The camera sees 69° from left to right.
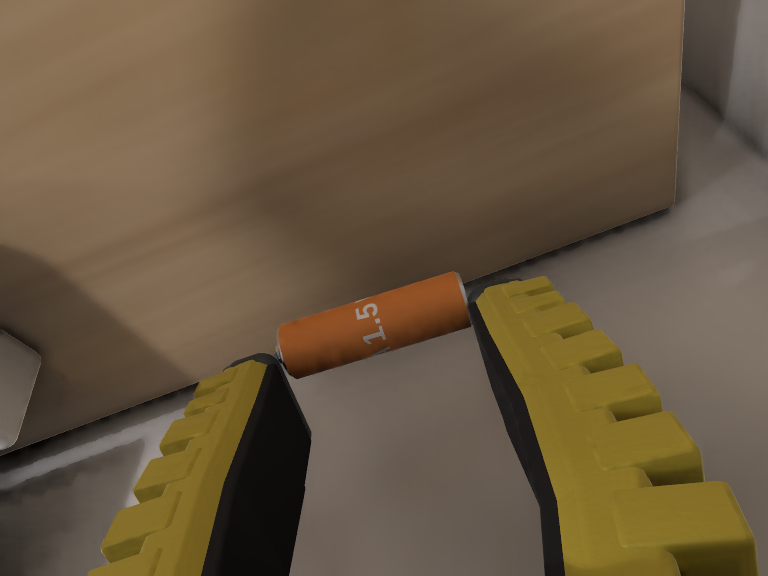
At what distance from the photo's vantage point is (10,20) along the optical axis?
0.13 metres

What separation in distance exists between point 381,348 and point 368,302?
12mm

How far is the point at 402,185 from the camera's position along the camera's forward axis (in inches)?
7.28

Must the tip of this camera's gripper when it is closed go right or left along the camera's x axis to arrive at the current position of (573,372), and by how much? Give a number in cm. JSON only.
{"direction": "right", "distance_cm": 3.1}

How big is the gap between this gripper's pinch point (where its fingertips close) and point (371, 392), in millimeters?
77

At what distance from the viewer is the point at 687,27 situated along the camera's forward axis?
0.24 m

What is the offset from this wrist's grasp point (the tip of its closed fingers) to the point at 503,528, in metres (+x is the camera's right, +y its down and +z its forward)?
(0.036, 0.050, 0.028)

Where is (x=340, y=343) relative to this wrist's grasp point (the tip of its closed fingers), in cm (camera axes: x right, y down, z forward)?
(-1.1, -0.9, -0.4)

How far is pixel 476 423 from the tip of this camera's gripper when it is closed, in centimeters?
6.5

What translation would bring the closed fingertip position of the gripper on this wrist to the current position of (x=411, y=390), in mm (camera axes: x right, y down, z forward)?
(10, 16, 69)

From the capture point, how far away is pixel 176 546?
8.5 cm

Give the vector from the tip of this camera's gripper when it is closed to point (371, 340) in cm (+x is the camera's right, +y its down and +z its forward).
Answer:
(-0.3, -1.0, -0.5)

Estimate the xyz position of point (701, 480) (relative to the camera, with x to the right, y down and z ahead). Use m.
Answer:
(0.041, 0.025, 0.071)

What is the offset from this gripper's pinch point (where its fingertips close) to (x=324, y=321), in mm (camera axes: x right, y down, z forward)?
(-15, -14, -2)

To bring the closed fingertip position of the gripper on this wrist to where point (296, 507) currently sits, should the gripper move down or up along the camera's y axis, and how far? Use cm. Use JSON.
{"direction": "down", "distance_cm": 2.5}

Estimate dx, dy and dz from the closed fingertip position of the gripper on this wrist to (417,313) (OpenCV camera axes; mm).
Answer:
(8, -16, -6)

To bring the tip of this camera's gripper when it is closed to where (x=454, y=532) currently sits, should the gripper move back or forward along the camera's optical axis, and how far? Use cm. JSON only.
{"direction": "forward", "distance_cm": 3.3}

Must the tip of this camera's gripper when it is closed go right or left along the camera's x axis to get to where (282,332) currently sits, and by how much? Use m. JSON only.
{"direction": "left", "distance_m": 0.026}

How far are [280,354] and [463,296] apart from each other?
1.84 inches

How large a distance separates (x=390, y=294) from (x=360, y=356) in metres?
0.02
